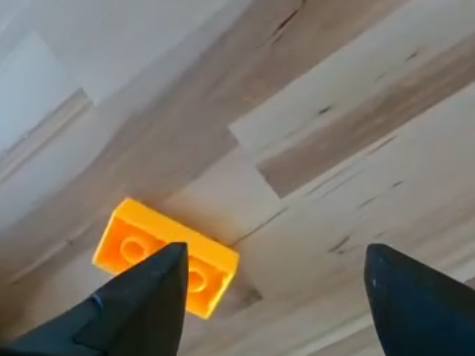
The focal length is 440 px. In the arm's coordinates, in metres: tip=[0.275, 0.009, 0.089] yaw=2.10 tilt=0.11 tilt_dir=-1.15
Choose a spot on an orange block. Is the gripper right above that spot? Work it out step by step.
Orange block: pixel (142, 230)
Going straight down, the gripper lands at: (291, 158)
Offset right in the picture ≈ -0.070 m
Offset up in the picture ≈ -0.032 m
Picture right, in the arm's axes = (cos(yaw), sin(yaw)) = (cos(2.10), sin(2.10)) = (-0.505, 0.863)
Picture up, in the arm's axes = (-sin(yaw), cos(yaw)) = (-0.863, -0.505)
Move = offset right × picture right + offset up × picture up = -0.070 × (-0.505, 0.863) + (-0.032) × (-0.863, -0.505) = (0.063, -0.044) m
Target = tip + move = (0.275, 0.009) + (0.063, -0.044) = (0.338, -0.035) m
Distance to move = √(0.063² + (-0.044)²) = 0.077 m
Lined up (within 0.02 m)? 0.077 ≥ 0.02, so no
